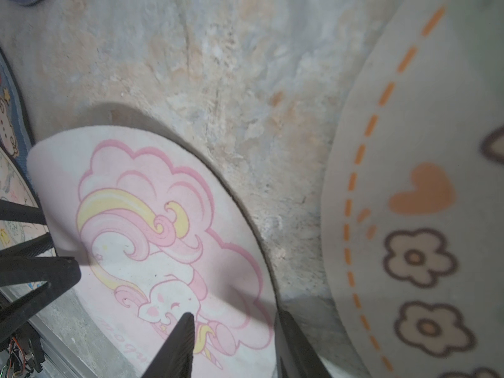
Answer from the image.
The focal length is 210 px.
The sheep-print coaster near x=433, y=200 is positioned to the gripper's right.
